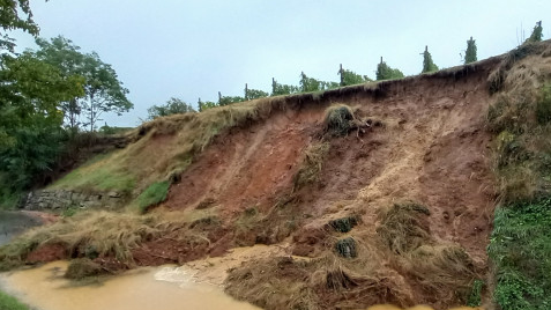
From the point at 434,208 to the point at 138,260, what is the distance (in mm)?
7491

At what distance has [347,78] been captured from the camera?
2198 cm

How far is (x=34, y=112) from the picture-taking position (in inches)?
365

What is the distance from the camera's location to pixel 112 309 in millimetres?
7303

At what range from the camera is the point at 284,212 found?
434 inches

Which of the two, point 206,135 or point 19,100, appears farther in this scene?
point 206,135

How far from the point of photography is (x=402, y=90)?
507 inches

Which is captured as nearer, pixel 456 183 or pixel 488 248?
pixel 488 248

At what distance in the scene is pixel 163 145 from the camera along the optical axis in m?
19.6

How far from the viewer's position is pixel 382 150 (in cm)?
1146

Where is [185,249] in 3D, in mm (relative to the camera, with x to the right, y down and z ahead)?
(-2365, 2539, 10329)

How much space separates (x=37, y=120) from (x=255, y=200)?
20.0 feet

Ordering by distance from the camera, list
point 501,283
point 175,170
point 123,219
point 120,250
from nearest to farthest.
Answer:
point 501,283, point 120,250, point 123,219, point 175,170

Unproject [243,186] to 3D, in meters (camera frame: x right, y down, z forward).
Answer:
(-1.09, 1.14, 13.54)

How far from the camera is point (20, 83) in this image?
8759mm

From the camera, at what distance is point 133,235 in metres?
10.6

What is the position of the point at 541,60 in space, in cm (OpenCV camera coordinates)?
(711, -253, 941)

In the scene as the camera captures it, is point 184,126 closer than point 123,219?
No

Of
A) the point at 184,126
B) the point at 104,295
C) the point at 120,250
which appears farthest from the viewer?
the point at 184,126

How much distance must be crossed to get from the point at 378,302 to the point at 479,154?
503cm

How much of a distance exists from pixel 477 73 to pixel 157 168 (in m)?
13.6

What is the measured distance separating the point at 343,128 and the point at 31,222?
46.9ft

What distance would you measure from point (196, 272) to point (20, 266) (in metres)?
4.75
